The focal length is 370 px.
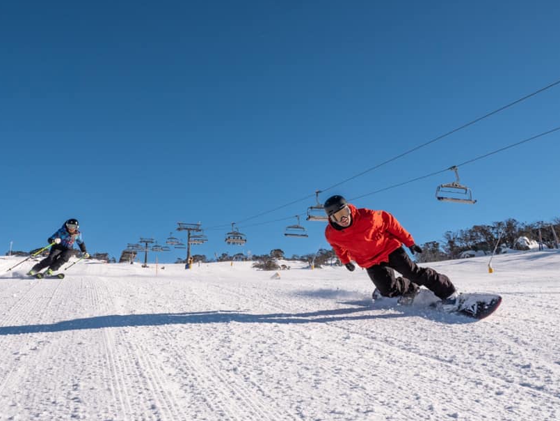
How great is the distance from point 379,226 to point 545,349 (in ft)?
6.35

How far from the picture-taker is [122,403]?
5.58 ft

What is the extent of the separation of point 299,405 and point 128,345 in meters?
1.51

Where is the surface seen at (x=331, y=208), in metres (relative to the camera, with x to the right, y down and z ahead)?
(0.56, -0.01, 4.12)

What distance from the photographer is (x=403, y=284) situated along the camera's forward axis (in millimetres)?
4134

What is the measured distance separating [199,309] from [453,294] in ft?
8.79

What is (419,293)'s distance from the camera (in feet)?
13.4

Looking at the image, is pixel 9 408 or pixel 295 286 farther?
pixel 295 286

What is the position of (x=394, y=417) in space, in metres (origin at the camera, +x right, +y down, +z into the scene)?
(0.47, 0.86, 1.57)

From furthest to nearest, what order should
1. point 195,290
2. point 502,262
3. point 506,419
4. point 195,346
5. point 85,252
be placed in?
point 502,262, point 85,252, point 195,290, point 195,346, point 506,419

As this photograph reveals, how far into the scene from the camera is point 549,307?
3819 mm

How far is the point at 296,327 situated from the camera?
3231 mm

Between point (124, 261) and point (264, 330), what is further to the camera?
point (124, 261)

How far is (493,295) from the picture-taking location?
11.2 feet

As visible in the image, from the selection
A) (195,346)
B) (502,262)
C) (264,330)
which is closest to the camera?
(195,346)

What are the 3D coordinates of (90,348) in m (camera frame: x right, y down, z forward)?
(-1.32, 0.96, 2.54)

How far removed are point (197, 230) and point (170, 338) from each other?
1572 inches

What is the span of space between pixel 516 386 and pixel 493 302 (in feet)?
5.20

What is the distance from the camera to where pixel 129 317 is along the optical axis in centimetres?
365

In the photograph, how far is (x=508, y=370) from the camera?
7.01 ft

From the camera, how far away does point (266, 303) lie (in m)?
4.58

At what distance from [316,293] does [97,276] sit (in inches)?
263

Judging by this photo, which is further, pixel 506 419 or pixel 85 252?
pixel 85 252
